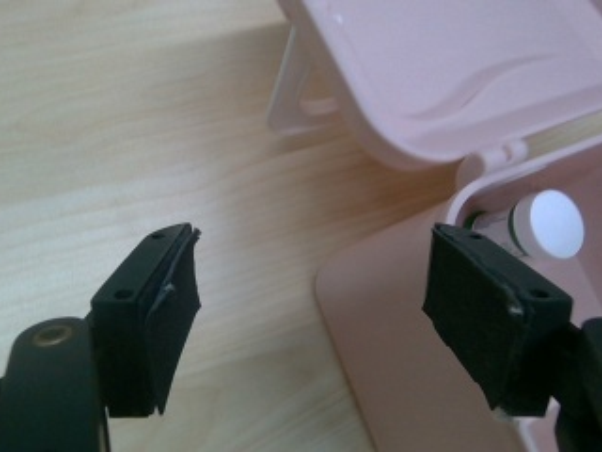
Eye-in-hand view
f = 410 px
> How far would I have to move to get from the white round cap at (x=555, y=225) to the point at (x=555, y=341) in a straight line?
A. 40.2 centimetres
B. 9.5 centimetres
C. 4.6 centimetres
D. 19.5 centimetres
D
> Quick check: how far is the point at (x=294, y=298) from the point at (x=365, y=322)?
A. 10.0 centimetres
B. 19.7 centimetres
C. 38.7 centimetres
D. 5.1 centimetres
D
> Which one is closer up, the point at (x=6, y=242) or the point at (x=95, y=87)?
A. the point at (x=6, y=242)
B. the point at (x=95, y=87)
A
> depth from camera for the point at (x=555, y=341)
A. 3.1 centimetres
B. 4.7 centimetres
C. 7.3 centimetres
D. 11.1 centimetres
C
> Tell me if the white round cap at (x=555, y=225) is beyond 40 centimetres from the camera.
A. Yes
B. No
B
